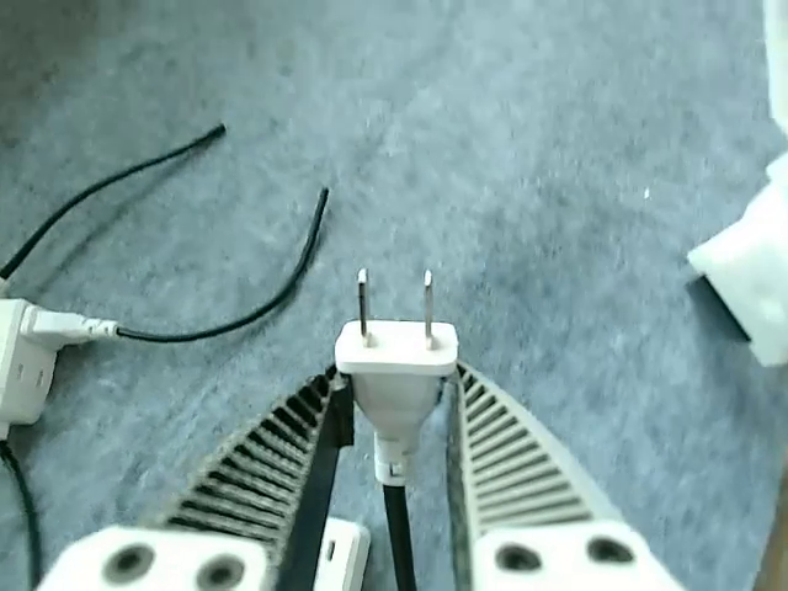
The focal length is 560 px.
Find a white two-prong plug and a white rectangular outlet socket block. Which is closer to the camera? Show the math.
White two-prong plug: pixel (395, 362), depth: about 11.9 cm
White rectangular outlet socket block: pixel (346, 538), depth: about 18.8 cm
Comparison: 11.9 < 18.8
Answer: white two-prong plug
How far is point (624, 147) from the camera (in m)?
0.253
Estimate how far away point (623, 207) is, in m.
0.242
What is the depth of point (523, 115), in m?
0.268
